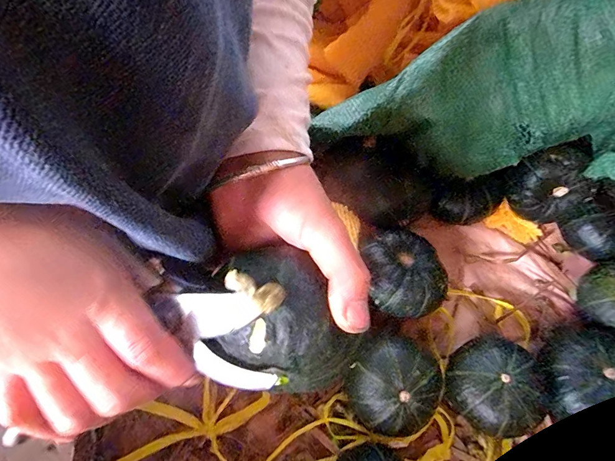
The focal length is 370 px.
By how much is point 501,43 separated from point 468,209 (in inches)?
7.41

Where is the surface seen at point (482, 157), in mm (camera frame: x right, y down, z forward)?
(186, -77, 394)

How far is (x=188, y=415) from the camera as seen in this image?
353 millimetres

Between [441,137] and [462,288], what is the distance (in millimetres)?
185

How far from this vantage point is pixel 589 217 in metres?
0.426

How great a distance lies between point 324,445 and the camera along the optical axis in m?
0.356

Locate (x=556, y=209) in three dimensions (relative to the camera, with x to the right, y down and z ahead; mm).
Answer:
(285, -25, 423)

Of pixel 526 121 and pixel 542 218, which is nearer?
pixel 526 121

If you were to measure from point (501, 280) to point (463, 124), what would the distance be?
20.3 cm

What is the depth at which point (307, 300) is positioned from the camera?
0.189m

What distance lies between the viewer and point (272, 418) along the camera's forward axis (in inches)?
14.80

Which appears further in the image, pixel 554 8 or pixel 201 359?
pixel 554 8

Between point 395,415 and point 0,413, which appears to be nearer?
point 0,413

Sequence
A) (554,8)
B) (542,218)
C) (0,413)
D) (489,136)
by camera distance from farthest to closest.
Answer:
(542,218)
(489,136)
(554,8)
(0,413)

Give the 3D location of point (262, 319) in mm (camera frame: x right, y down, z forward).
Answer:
(-22, 44, 183)

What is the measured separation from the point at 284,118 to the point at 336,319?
0.114 m

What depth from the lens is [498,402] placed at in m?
0.343

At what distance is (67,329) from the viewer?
0.164 metres

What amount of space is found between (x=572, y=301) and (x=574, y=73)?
0.850ft

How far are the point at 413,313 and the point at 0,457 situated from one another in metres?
0.365

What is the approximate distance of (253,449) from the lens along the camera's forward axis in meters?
0.360

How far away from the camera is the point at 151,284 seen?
18.7 centimetres

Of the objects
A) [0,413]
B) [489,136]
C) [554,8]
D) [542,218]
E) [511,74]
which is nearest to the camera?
[0,413]
